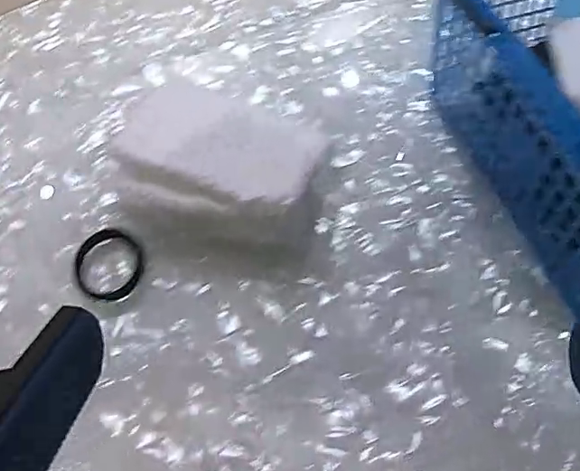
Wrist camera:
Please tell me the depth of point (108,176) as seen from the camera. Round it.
37 centimeters
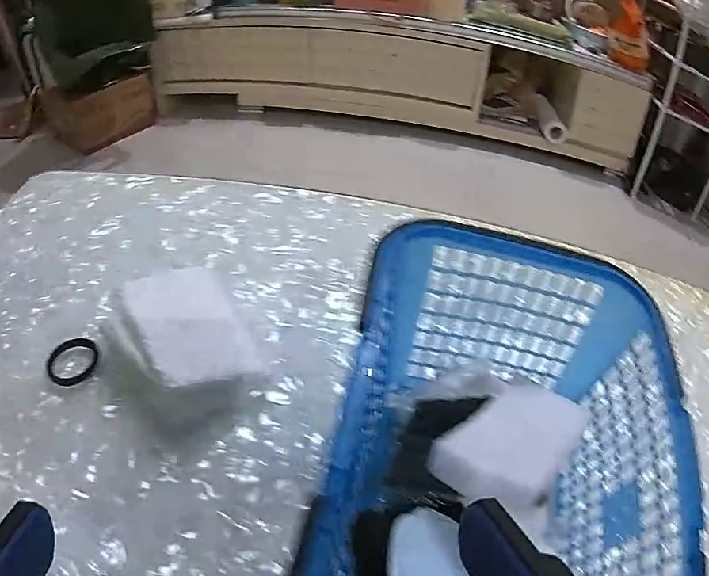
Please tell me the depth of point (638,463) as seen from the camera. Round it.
23 centimeters
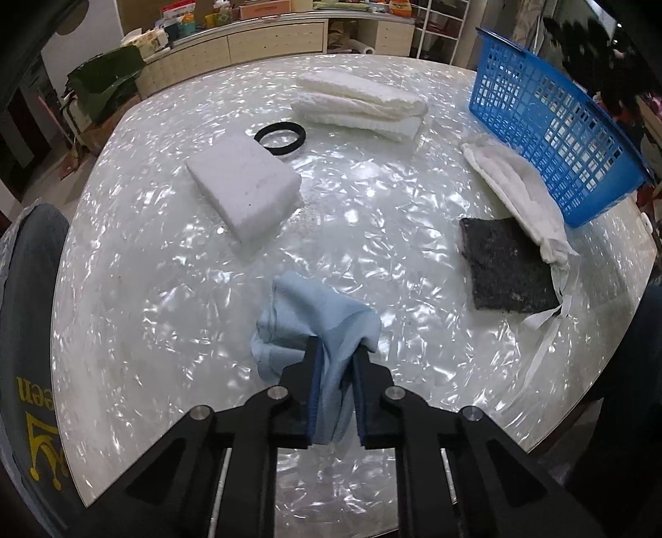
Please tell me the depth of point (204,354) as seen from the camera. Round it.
13 centimeters
